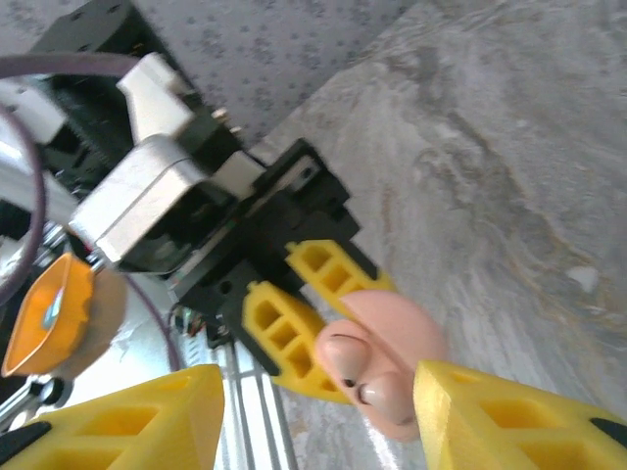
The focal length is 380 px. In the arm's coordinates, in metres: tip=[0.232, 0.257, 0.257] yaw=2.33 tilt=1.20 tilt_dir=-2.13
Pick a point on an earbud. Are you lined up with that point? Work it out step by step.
Earbud: pixel (347, 352)
Where the gripper would land if it went straight down: (395, 418)
Offset right in the picture ≈ -0.010 m
Offset up in the picture ≈ 0.021 m
Picture right, in the arm's axes = (cos(yaw), sin(yaw)) = (cos(2.33), sin(2.33)) = (-0.688, 0.725)
Picture up, in the arm's axes = (-sin(yaw), cos(yaw)) = (-0.725, -0.688)
Move = offset right * picture right + offset up * picture up = -0.010 * (-0.688, 0.725) + 0.021 * (-0.725, -0.688) = (-0.008, -0.022) m
Goal = tip + move = (0.232, 0.257) + (-0.008, -0.022) = (0.224, 0.235) m
Length of the move = sqrt((-0.008)^2 + (-0.022)^2) = 0.023 m
Lined up (within 0.02 m)? 0.023 >= 0.02, so no
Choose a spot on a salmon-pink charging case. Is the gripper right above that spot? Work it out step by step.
Salmon-pink charging case: pixel (368, 354)
Where the gripper would land if it went straight down: (395, 418)
Offset right in the picture ≈ -0.005 m
Offset up in the picture ≈ 0.021 m
Picture right, in the arm's axes = (cos(yaw), sin(yaw)) = (cos(2.33), sin(2.33)) = (-0.688, 0.725)
Picture up, in the arm's axes = (-sin(yaw), cos(yaw)) = (-0.725, -0.688)
Move = offset right * picture right + offset up * picture up = -0.005 * (-0.688, 0.725) + 0.021 * (-0.725, -0.688) = (-0.012, -0.018) m
Goal = tip + move = (0.232, 0.257) + (-0.012, -0.018) = (0.220, 0.239) m
Length of the move = sqrt((-0.012)^2 + (-0.018)^2) = 0.022 m
Lined up (within 0.02 m)? 0.022 >= 0.02, so no
